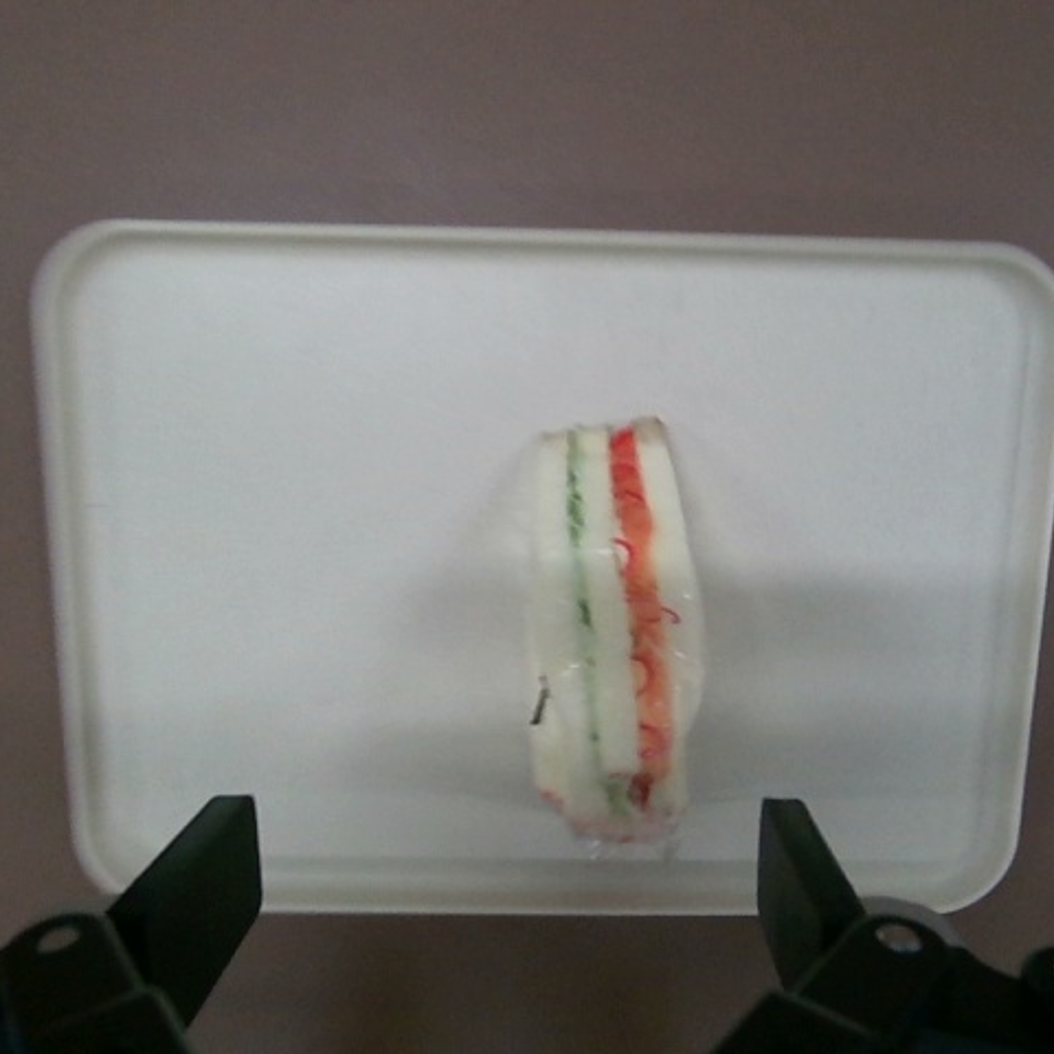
real length of the tray at pixel 266,550? A rough figure will do.
Approximately 39 cm
Measure the width of the tray at pixel 266,550 from the image. A rough figure will do.
Approximately 27 cm
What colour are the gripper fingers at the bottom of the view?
Black
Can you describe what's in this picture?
A wrapped sandwich with green and red fillings lies on a pale rectangular tray on a brownish surface, with two dark gripper fingers at the bottom edge.
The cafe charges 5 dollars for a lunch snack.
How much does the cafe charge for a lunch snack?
5 dollars
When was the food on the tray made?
Can't tell from the photo
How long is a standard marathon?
About 42.2 kilometres
